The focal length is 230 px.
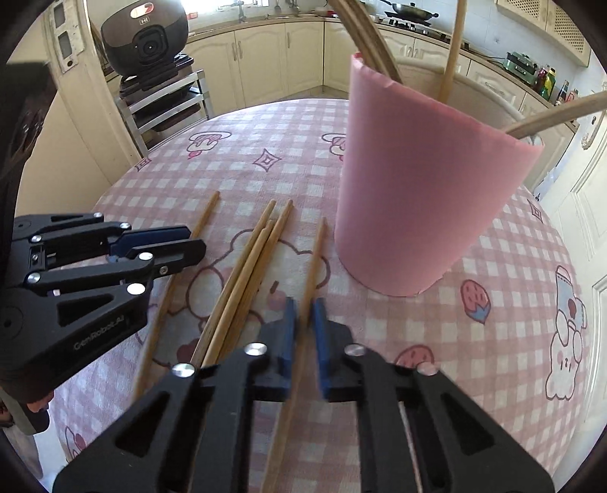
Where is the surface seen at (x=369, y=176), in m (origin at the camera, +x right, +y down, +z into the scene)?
(0.024, -0.026, 0.080)

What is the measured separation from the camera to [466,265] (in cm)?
13.6

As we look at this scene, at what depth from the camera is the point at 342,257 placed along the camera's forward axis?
0.453ft

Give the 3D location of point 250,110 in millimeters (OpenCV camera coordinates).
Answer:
(-67, -172, 255)

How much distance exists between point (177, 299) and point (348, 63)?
2.077 meters

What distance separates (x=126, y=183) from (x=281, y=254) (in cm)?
19.7

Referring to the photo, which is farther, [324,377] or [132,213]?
[132,213]

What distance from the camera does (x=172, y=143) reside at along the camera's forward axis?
0.227 metres

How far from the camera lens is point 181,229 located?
5.55 inches

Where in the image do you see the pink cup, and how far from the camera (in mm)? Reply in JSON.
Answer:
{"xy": [420, 190], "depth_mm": 66}

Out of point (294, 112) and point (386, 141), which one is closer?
point (386, 141)

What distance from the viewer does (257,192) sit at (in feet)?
0.569

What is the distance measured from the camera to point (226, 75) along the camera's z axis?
3.774ft

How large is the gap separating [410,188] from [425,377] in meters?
0.062

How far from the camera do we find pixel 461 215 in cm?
6.5

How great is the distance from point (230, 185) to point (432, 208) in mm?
155

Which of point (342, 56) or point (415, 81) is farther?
point (342, 56)

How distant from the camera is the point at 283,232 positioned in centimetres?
15.4

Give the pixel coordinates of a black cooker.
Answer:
[147, 36]
